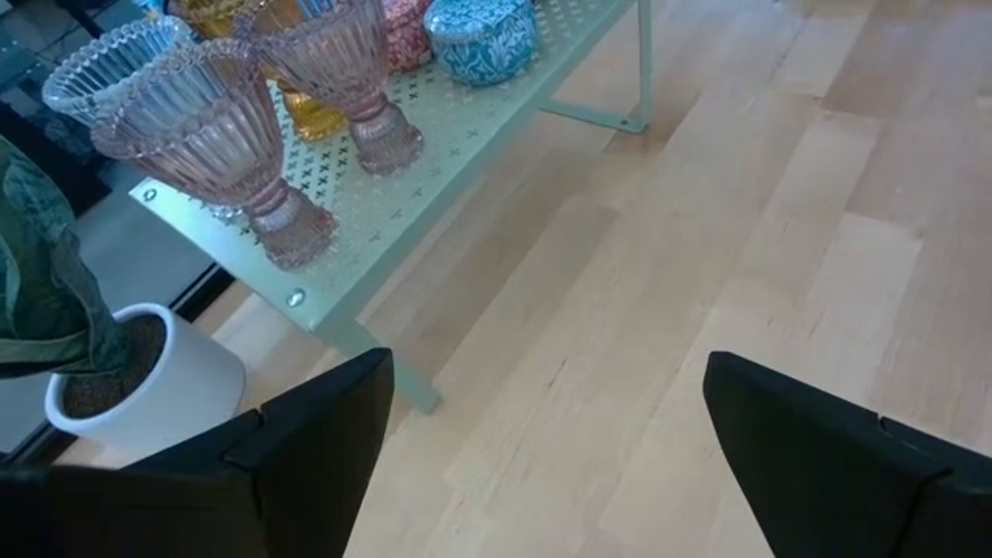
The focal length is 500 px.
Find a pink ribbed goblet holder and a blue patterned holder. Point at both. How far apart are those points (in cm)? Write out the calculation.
Pink ribbed goblet holder: pixel (188, 123), depth ≈ 18.4 cm
Blue patterned holder: pixel (481, 30), depth ≈ 26.8 cm
Gap across the image ≈ 13.0 cm
Depth gap = 26.8 - 18.4 = 8.4 cm
Straight-line distance = √(gap across the image² + depth gap²) = √(13.0² + 8.4²) = 15.5 cm
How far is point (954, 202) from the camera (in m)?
0.333
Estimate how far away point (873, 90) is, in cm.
40.5
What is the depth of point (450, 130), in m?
0.284
